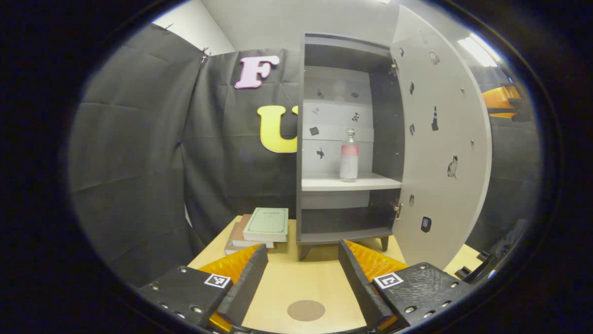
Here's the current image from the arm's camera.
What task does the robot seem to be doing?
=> Perhaps moving a bottle into or out of a cabinet
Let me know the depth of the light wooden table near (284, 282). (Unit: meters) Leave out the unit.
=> 0.391
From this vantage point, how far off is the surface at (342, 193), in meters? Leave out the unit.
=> 0.724
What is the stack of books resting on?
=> The light wooden table
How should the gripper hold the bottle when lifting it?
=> Around its body, keeping it upright
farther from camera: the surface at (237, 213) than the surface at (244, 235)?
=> Yes
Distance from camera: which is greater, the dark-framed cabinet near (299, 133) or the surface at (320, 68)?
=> surface at (320, 68)
